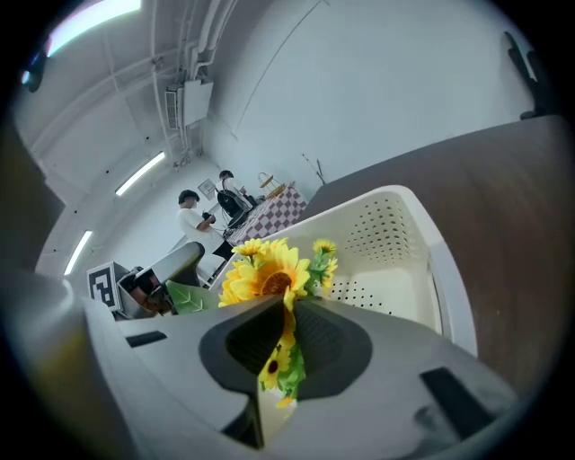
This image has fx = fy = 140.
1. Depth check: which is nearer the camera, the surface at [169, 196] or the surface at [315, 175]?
The surface at [315, 175].
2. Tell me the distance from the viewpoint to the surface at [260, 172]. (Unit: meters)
2.63 m.
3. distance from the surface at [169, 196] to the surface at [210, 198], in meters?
1.10 m.
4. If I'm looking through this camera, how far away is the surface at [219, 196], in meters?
1.88 m.
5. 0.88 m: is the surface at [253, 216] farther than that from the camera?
Yes.
